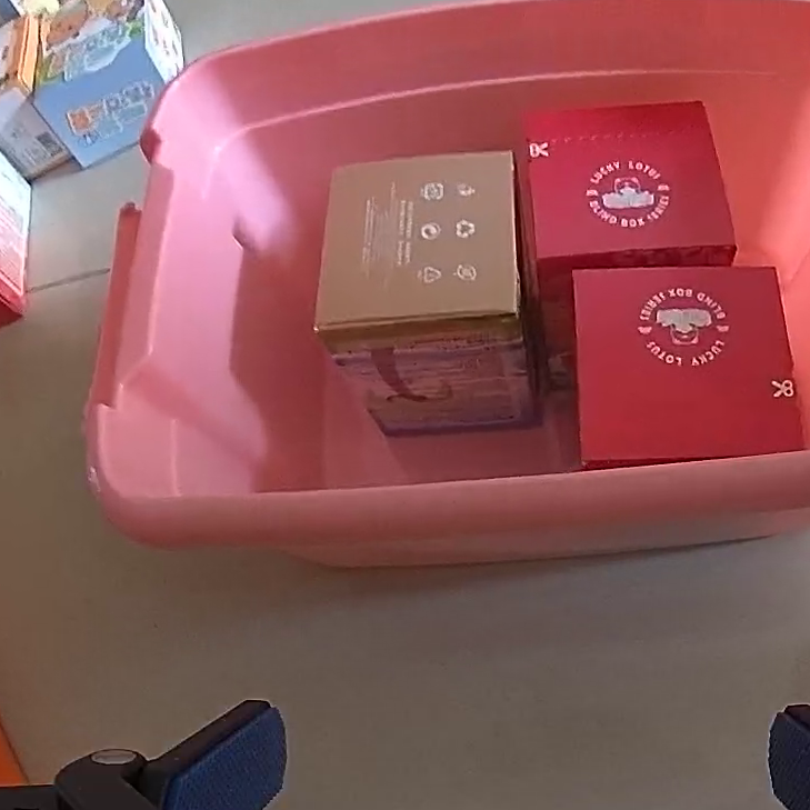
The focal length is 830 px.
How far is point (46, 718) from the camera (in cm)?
36.6
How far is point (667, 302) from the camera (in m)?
0.265
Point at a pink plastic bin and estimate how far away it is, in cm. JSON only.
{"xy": [226, 433], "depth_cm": 29.3}
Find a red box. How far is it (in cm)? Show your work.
Pixel: (682, 358)
Endpoints: (578, 369), (791, 356)
Size in pixels = sqrt((791 - 578)**2 + (369 - 356)**2) = 213 px
Physical size ~ 7.0 cm
Depth = focal length * physical size / size in pixels = 830 * 7.0 / 213 = 27.3 cm
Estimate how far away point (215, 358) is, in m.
0.283
